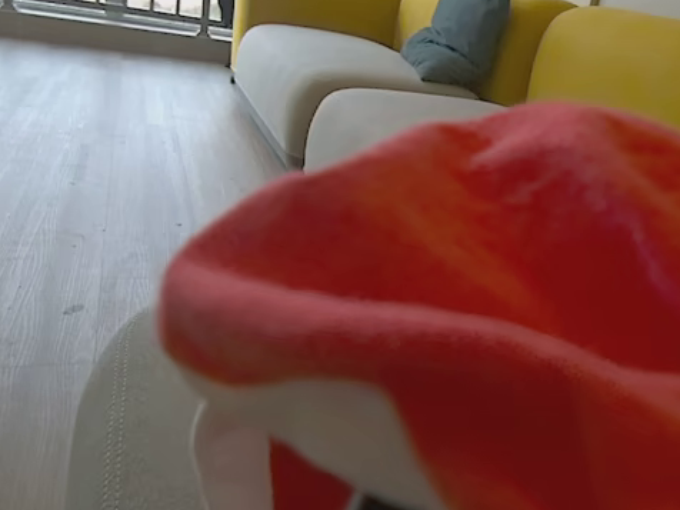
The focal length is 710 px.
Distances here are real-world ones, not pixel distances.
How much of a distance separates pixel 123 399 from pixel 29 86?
2.38 metres

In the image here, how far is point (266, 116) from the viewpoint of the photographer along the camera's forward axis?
7.082 feet

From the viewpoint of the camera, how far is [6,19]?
335.4cm

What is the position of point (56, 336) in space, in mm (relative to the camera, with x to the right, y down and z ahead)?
(-423, 119, 1248)

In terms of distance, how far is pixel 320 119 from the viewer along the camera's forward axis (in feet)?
5.43

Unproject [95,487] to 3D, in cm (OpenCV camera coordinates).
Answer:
(-14.1, 13.7, 48.9)

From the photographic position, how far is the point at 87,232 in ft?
5.29

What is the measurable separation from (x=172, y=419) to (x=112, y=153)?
1696 mm

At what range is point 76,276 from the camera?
143.1 centimetres

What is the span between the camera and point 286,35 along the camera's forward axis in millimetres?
2358

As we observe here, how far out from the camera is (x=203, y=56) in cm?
353.1

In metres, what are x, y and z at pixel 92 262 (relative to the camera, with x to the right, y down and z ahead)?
(-0.451, 0.007, 1.491)

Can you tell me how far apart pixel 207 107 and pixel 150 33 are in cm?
102.3

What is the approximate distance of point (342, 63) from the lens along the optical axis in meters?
1.96

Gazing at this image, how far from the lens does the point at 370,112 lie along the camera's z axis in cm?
149.7
